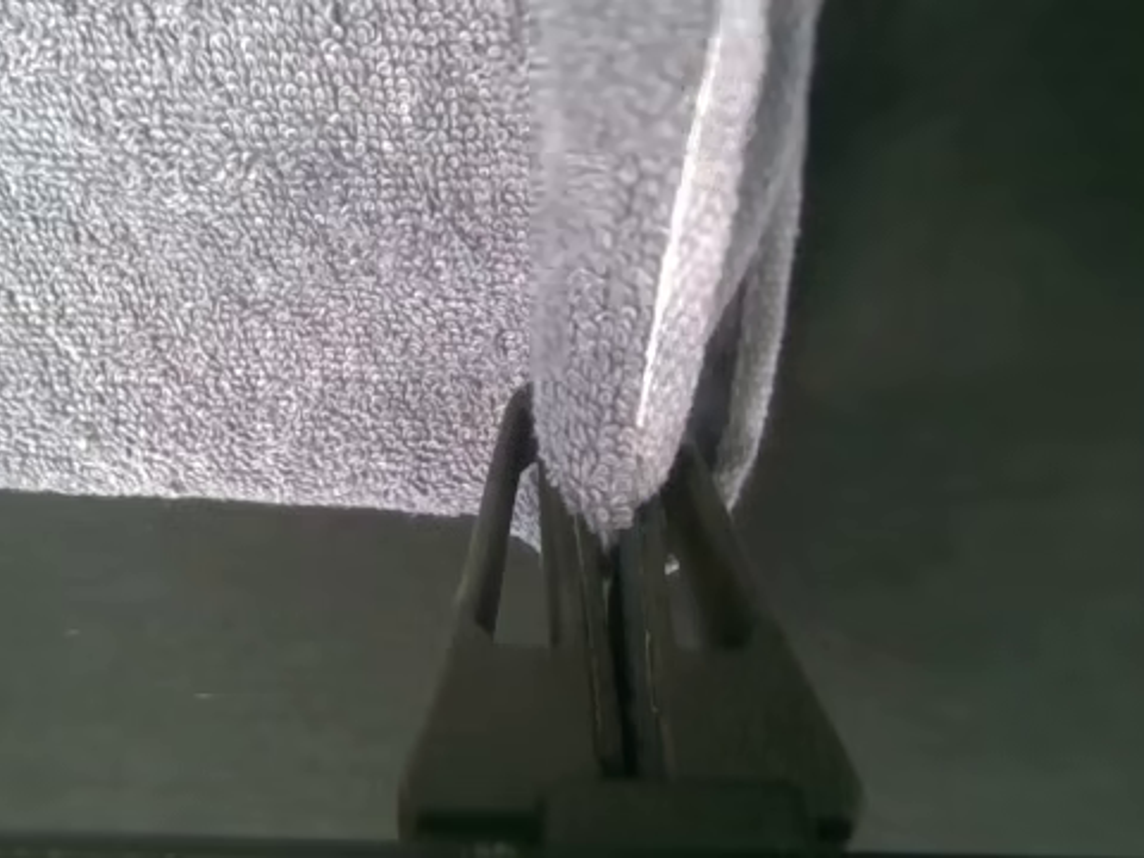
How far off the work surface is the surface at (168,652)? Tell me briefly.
It's 0.0 centimeters up.

